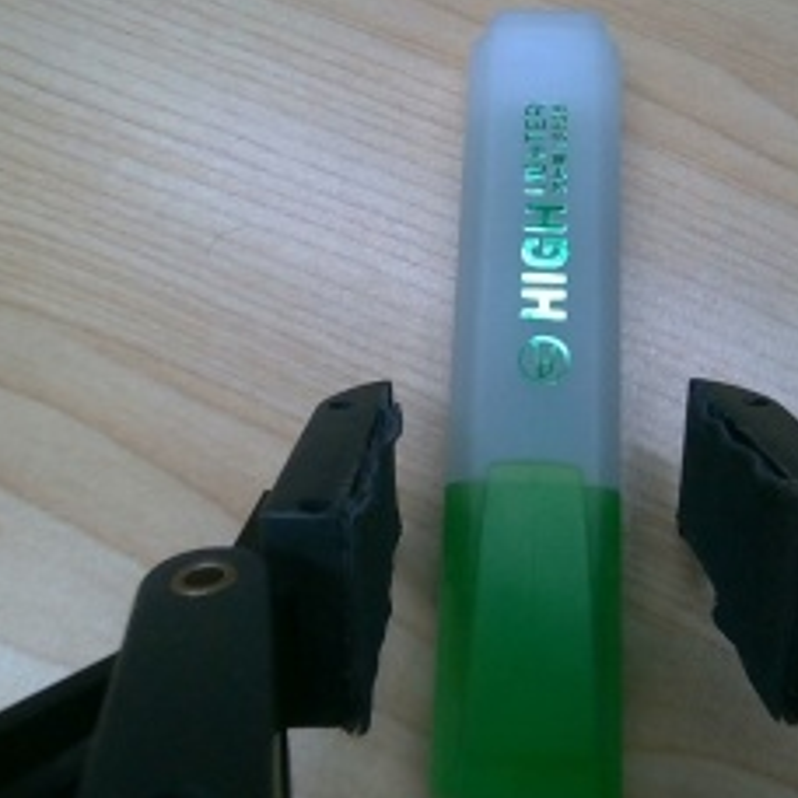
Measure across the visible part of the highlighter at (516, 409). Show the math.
True size ≈ 2.3 cm
Edges: (453, 409), (617, 409)
Size in the image = 617 - 453 = 164 px
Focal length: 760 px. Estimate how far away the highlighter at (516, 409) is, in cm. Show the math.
Distance = focal length · true size / size in the image = 760 · 2.3 / 164 = 10.7 cm
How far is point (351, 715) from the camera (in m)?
0.070
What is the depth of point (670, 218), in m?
0.129
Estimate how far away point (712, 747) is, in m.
0.103
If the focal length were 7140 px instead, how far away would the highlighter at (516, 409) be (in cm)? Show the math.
Distance = focal length · true size / size in the image = 7140 · 2.3 / 164 = 100.1 cm
